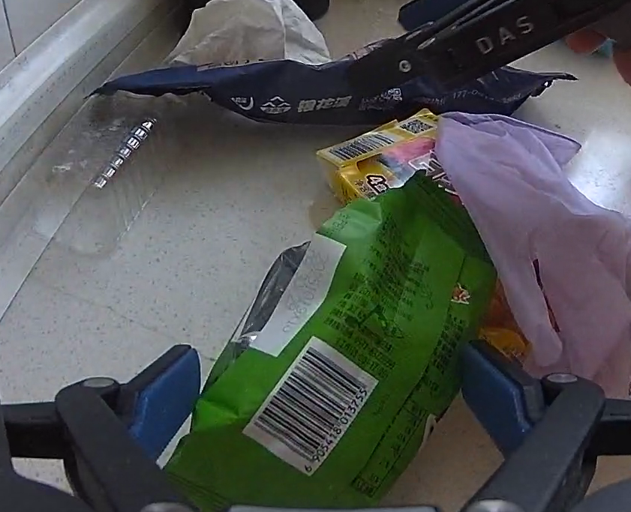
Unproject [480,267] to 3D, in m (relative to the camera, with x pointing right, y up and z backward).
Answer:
(0.049, -0.004, -0.158)

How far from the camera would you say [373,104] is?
0.264 metres

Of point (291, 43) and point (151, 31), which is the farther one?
point (151, 31)

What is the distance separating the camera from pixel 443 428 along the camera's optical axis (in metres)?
0.186

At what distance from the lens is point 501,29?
17.5 cm

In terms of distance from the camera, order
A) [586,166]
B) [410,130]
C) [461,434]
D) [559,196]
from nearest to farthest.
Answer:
[461,434] → [559,196] → [410,130] → [586,166]

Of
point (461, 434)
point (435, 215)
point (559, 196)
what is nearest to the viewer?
point (435, 215)

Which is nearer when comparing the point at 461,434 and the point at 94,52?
the point at 461,434

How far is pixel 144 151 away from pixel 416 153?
0.432 feet

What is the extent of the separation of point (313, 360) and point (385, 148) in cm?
13.9

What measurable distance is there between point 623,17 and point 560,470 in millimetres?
177

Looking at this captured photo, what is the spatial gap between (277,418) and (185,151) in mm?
173

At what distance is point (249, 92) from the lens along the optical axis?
0.242 m

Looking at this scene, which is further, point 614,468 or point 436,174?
point 436,174

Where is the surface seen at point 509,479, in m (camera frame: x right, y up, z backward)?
(0.026, -0.030, -0.066)

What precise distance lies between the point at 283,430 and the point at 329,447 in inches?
0.46

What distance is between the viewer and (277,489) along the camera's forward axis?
12.6 centimetres

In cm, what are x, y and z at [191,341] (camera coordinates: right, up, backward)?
(-4.6, -3.2, -20.0)

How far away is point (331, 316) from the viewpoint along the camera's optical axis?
134mm

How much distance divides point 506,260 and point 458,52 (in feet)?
0.260

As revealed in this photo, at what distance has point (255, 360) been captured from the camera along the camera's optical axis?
0.130 metres

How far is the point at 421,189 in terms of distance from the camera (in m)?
0.168

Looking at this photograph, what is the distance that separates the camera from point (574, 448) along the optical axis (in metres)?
0.072
